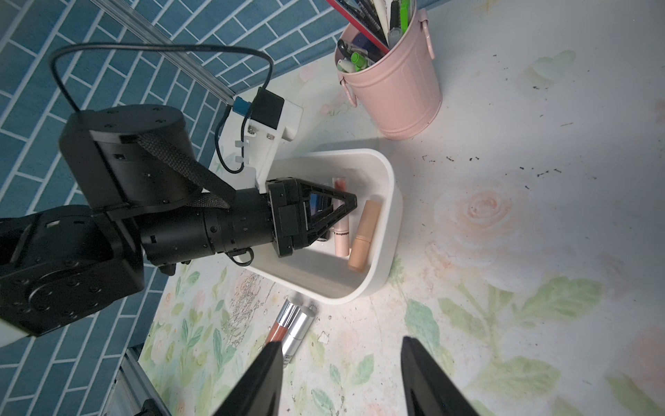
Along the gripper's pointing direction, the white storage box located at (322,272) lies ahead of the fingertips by 20.4 centimetres.
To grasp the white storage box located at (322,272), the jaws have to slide left.
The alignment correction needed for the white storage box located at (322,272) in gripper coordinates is 2.1 centimetres left and 13.0 centimetres down.
